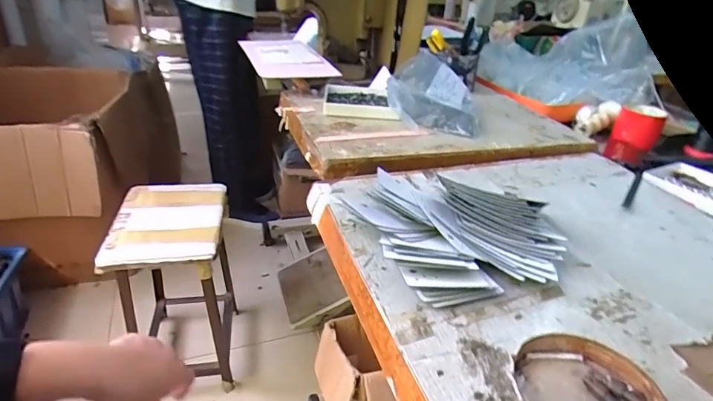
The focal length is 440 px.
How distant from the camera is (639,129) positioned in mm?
906

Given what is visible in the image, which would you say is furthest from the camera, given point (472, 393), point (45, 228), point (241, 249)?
point (241, 249)

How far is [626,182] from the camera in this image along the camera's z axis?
66.1 cm

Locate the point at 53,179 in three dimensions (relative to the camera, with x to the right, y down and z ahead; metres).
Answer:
(-0.805, -0.056, 1.157)

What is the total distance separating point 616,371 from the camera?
37.7 cm

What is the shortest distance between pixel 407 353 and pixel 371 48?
2.919 feet

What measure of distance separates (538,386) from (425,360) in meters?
0.098

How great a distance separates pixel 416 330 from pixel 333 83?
2.120 ft

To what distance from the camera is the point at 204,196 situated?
1091 mm

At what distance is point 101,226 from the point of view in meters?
1.282

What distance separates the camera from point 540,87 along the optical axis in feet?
3.534

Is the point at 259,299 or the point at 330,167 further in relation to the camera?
the point at 259,299

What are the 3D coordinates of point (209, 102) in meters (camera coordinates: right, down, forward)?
(-0.492, -0.326, 1.453)

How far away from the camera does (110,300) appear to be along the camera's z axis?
1.452 meters

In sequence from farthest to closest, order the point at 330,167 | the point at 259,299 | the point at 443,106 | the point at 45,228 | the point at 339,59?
the point at 259,299 > the point at 45,228 > the point at 339,59 > the point at 443,106 > the point at 330,167

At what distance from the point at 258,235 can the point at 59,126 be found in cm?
82.1

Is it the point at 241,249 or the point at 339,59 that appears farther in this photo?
the point at 241,249

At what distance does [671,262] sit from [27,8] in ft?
7.964

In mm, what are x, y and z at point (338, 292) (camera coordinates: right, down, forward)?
(-52, 264, 1251)

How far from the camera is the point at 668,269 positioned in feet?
1.591

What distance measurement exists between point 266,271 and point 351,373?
2.737 ft

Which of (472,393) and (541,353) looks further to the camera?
(541,353)

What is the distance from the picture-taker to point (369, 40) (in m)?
1.061
